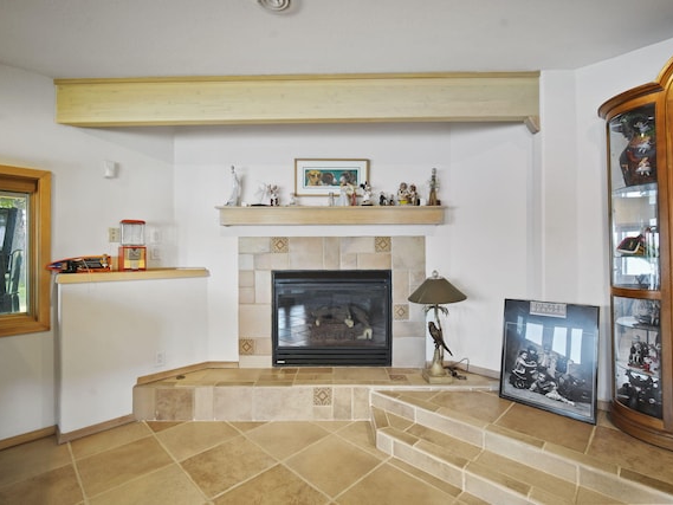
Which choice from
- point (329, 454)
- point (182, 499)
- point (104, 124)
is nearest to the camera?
point (182, 499)

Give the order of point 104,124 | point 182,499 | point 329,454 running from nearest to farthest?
point 182,499
point 329,454
point 104,124

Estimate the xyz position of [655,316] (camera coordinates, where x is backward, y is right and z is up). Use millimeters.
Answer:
(-1618, 1734, -347)

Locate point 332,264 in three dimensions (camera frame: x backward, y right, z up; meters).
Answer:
(-2.61, -0.03, -0.10)

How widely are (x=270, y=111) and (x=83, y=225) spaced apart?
5.30 feet

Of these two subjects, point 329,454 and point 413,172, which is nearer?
point 329,454

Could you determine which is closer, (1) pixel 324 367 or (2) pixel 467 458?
(2) pixel 467 458

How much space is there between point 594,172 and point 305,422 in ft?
8.45

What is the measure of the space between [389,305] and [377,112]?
1526 millimetres

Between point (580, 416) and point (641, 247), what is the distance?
3.38 feet

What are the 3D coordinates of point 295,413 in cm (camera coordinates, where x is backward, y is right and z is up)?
(-217, -30, -117)

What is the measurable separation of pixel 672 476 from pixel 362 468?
4.62 ft

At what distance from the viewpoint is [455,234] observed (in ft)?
8.30

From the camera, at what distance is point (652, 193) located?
1597 mm

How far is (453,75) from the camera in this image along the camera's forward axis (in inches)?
80.1

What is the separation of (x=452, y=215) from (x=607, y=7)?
144 centimetres

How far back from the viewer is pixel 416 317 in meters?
2.57

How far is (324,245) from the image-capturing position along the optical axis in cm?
261

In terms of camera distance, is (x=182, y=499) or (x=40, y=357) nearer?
(x=182, y=499)

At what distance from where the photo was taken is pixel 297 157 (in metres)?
2.63

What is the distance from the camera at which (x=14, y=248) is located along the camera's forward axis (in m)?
2.05

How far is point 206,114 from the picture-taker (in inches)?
82.2

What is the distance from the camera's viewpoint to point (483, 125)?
7.85 feet
